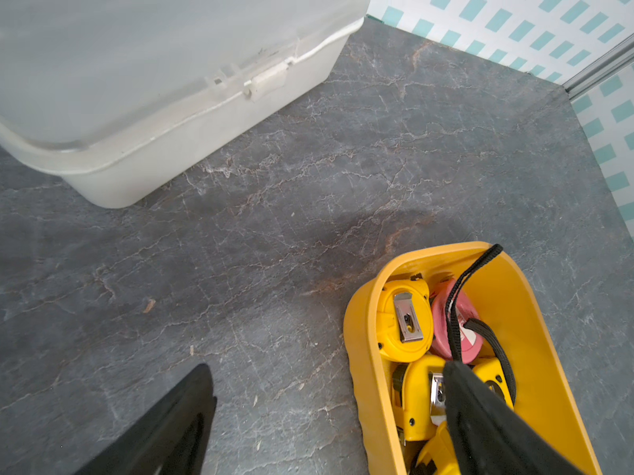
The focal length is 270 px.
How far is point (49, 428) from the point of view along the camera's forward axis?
150 millimetres

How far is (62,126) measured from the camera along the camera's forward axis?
109mm

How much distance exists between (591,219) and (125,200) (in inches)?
24.45

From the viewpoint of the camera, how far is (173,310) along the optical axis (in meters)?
0.184

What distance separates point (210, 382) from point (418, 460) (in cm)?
18.6

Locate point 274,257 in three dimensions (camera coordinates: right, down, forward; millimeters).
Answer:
(-34, 15, 218)

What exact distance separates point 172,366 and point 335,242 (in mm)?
147

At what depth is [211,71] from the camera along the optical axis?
145 mm

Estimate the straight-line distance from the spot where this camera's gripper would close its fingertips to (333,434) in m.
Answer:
0.131

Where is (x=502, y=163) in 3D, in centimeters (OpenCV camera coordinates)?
(26.7, -10.1, 37.2)

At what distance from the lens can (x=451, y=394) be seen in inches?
3.46

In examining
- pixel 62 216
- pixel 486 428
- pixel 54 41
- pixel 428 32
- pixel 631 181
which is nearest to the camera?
pixel 486 428

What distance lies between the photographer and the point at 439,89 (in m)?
0.367

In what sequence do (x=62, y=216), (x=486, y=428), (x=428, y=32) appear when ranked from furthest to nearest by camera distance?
(x=428, y=32) → (x=62, y=216) → (x=486, y=428)

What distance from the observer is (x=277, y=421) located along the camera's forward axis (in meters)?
0.186

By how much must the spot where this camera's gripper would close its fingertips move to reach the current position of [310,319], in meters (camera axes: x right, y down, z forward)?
(-0.008, 0.013, 0.117)

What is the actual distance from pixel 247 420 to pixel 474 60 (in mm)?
556

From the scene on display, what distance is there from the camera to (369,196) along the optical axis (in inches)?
10.59

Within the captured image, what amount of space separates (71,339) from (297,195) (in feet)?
0.575

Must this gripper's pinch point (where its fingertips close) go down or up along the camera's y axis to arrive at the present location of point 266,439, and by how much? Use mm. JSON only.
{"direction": "down", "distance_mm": 78}

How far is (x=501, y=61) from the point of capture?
496 mm

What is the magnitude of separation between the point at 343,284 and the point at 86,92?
0.193m

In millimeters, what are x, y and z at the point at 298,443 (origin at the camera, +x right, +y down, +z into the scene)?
(-12, 133, 187)

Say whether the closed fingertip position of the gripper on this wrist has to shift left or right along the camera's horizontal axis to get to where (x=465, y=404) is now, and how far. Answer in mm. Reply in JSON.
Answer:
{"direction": "right", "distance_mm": 41}

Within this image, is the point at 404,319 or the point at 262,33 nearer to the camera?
the point at 262,33

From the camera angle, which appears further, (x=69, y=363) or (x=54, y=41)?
(x=69, y=363)

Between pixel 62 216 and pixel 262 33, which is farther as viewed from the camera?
pixel 62 216
